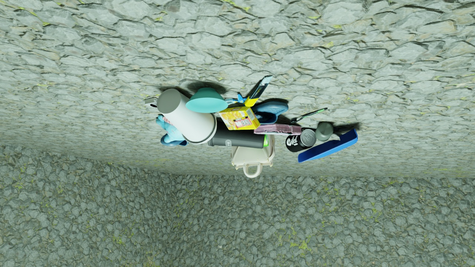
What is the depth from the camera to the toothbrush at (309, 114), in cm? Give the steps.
Edges: (290, 121), (327, 109)
Physical size across the line of sight ≈ 13.3 cm
Size in pixels = √((327 - 290)² + (121 - 109)²) = 39 px
Focal length ≈ 340 px
Distance = focal length × physical size / size in pixels = 340 × 13.3 / 39 = 115.9 cm
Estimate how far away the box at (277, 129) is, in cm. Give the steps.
Edges: (254, 129), (301, 131)
Physical size across the line of sight ≈ 17.6 cm
Size in pixels = √((301 - 254)² + (131 - 129)²) = 47 px
Distance = focal length × physical size / size in pixels = 340 × 17.6 / 47 = 127.3 cm
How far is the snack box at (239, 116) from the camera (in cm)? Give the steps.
Edges: (218, 113), (260, 125)
Physical size across the line of sight ≈ 14.3 cm
Size in pixels = √((260 - 218)² + (125 - 113)²) = 44 px
Distance = focal length × physical size / size in pixels = 340 × 14.3 / 44 = 110.5 cm
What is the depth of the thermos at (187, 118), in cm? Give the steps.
Edges: (158, 98), (213, 135)
Physical size across the line of sight ≈ 21.4 cm
Size in pixels = √((213 - 158)² + (135 - 98)²) = 66 px
Distance = focal length × physical size / size in pixels = 340 × 21.4 / 66 = 110.2 cm
